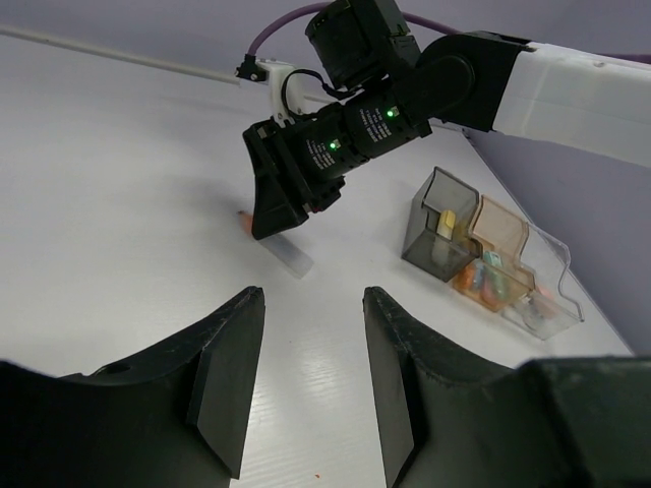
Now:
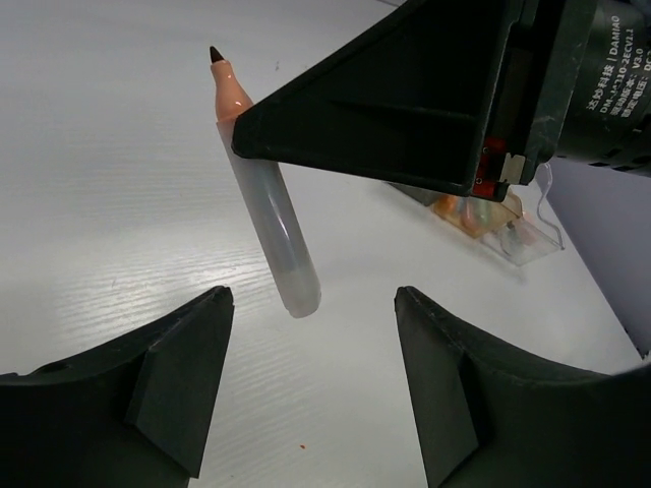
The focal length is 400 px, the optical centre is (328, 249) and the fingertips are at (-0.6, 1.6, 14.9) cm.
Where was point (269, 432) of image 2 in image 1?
[289, 458]
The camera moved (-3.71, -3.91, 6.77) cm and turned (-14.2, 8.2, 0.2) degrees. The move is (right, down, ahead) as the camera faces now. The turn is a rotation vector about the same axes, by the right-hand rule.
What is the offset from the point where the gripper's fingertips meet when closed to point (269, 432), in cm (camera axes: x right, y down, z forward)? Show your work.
In image 1: (289, 458)
Lens distortion: small
Corrected for the turn = (289, 458) rotated by (14.2, -8.2, -0.2) degrees = (237, 348)
Shift in y = 348 - 432 = -84 px
Pixels from centre = 348 - 249 = 99 px
Depth = (focal length * move down - pixels from centre * move ahead) / shift = (400 * (-3.91) - 99 * 6.77) / (-84) = (-1564 - 670.23) / (-84) = -2234.23 / (-84) = 26.6 cm
Right of the camera = (x - centre x) * depth / focal length = (269 - 328) * 26.6 / 400 = -3.9 cm
Down from the camera = (y - centre y) * depth / focal length = (432 - 249) * 26.6 / 400 = 12.2 cm
From the fingertips = (right, down, depth) - fingertips = (-3.9, 12.2, 26.6) - (-0.6, 1.6, 14.9) = (-3.3, 10.6, 11.7) cm
Between the fingers? no
